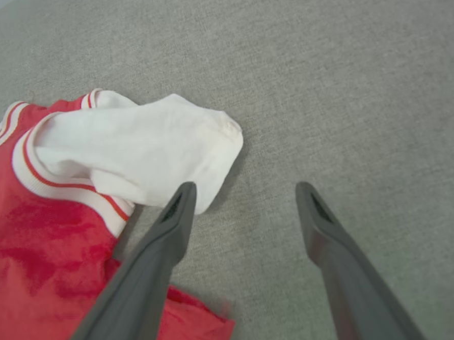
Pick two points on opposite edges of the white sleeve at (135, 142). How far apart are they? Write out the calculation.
Real size ≈ 10.7 cm
Edge pixels: (51, 118), (229, 170)
Size in pixels = √((229 − 51)² + (170 − 118)²) = 185 px
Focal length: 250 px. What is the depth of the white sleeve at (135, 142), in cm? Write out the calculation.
Depth = focal length × real size / size in pixels = 250 × 10.7 / 185 = 14.5 cm
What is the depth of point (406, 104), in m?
0.142
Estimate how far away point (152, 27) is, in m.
0.201
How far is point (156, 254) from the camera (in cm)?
7.5
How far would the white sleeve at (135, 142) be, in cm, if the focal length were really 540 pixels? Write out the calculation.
Depth = focal length × real size / size in pixels = 540 × 10.7 / 185 = 31.2 cm
